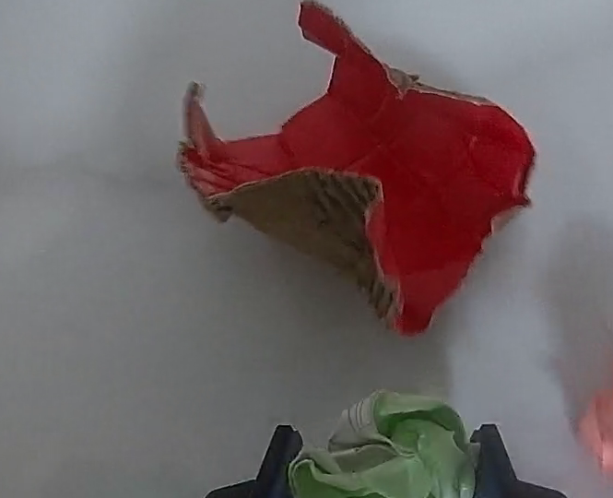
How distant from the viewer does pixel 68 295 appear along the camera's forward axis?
0.196 meters

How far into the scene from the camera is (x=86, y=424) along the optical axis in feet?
0.560

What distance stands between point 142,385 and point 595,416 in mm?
133

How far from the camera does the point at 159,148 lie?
0.216 m

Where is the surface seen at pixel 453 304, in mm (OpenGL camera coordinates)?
(41, -15, -154)

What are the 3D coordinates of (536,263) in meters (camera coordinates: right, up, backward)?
(0.065, -0.003, -0.152)

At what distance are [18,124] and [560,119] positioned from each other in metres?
0.246

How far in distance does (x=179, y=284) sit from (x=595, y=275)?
129 mm

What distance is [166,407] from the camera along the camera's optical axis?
0.165 m

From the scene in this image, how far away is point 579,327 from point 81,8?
0.304 metres

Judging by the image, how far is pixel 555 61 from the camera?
0.603 ft

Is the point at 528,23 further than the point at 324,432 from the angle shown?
Yes

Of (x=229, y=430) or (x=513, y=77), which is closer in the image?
(x=229, y=430)

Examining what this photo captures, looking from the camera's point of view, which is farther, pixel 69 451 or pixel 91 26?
pixel 91 26

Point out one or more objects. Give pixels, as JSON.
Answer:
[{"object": "crumpled green paper ball", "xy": [385, 492]}]

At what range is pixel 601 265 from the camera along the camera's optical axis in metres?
0.146

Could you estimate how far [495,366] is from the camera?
0.143 m

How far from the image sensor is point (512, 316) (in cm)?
14.7
